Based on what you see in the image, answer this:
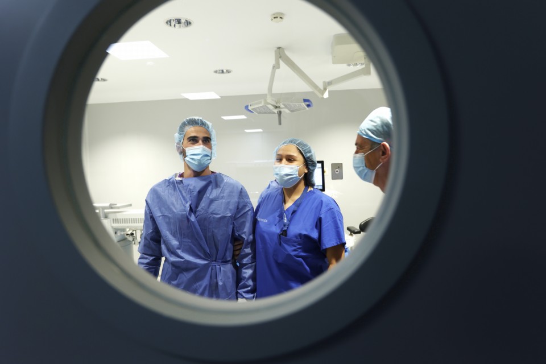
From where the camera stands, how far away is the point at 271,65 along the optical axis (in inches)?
109

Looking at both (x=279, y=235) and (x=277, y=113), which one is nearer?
(x=279, y=235)

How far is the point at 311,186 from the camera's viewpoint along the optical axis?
1.47m

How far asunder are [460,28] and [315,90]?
235cm

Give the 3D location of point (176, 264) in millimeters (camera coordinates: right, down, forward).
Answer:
(-323, 277, 1221)

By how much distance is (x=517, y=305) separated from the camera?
0.33 metres

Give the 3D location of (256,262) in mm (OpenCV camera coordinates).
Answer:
(-59, 285, 1291)

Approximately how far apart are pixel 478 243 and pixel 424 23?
0.67ft

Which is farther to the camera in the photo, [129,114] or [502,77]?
[129,114]

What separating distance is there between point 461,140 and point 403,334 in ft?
0.61

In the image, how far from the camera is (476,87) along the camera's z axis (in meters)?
0.32

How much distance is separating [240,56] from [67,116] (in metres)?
2.31

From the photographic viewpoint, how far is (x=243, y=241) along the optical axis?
4.20ft

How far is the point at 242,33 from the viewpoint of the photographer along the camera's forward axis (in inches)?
85.0

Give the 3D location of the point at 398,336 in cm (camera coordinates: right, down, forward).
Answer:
(12, 14, 34)

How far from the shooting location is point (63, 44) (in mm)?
357

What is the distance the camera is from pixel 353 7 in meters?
0.33

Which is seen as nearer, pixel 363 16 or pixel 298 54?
pixel 363 16

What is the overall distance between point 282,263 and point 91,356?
886 millimetres

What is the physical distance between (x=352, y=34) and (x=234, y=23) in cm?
182

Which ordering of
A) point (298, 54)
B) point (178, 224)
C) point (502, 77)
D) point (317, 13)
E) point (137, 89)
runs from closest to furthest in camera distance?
point (502, 77)
point (178, 224)
point (317, 13)
point (298, 54)
point (137, 89)

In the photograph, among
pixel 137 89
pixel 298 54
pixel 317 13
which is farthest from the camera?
pixel 137 89

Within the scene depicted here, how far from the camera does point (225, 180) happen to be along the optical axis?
1.33 metres
